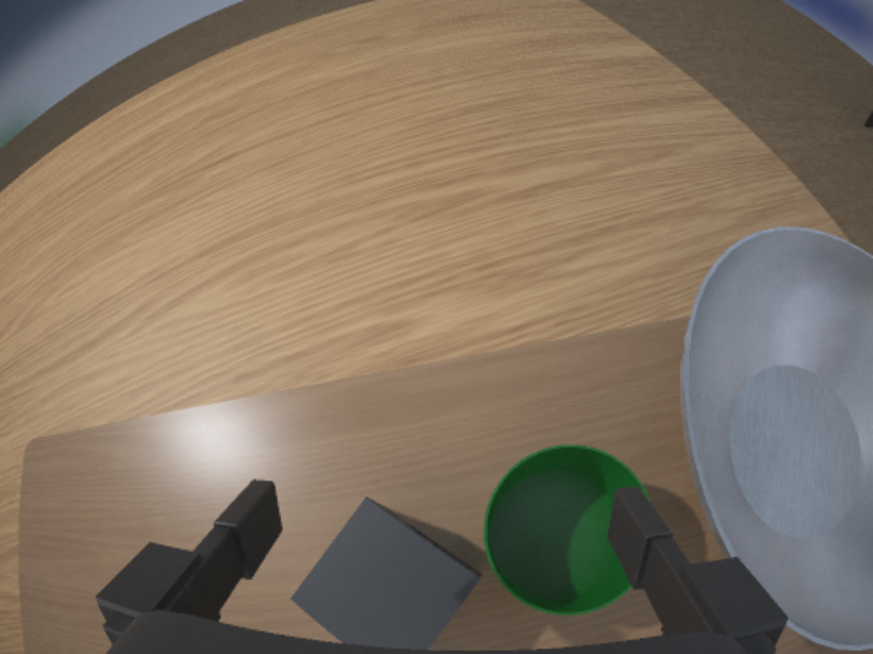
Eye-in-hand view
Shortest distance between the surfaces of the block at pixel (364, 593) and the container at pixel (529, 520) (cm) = 0.6
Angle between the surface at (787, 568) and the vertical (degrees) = 50
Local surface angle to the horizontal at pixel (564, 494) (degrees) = 0
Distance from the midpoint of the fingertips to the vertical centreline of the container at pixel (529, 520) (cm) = 5.2
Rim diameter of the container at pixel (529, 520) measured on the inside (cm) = 7.7
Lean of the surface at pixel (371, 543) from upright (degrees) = 90
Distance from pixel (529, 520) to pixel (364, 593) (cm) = 9.8
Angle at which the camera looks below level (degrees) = 60
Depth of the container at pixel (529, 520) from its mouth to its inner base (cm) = 4.6
